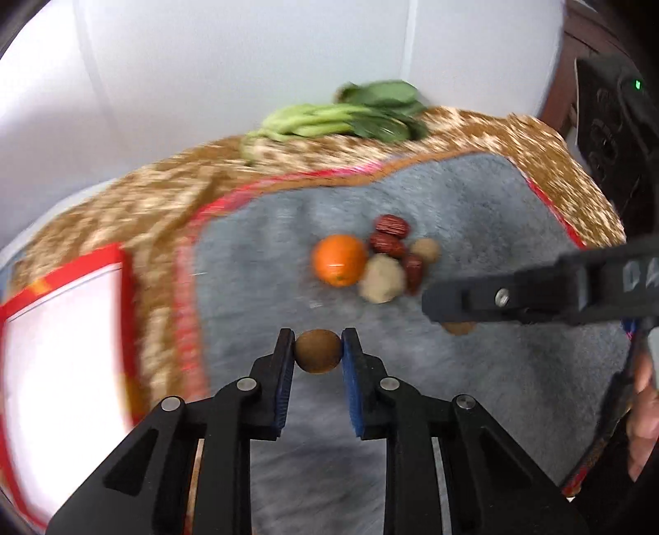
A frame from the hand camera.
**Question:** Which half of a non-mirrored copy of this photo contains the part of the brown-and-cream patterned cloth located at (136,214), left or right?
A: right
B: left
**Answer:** B

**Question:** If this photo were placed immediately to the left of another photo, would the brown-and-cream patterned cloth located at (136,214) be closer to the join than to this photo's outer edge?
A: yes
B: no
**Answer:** B

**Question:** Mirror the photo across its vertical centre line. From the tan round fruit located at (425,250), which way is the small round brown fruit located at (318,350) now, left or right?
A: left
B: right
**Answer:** B

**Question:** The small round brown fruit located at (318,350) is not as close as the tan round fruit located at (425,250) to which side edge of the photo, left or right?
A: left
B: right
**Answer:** B

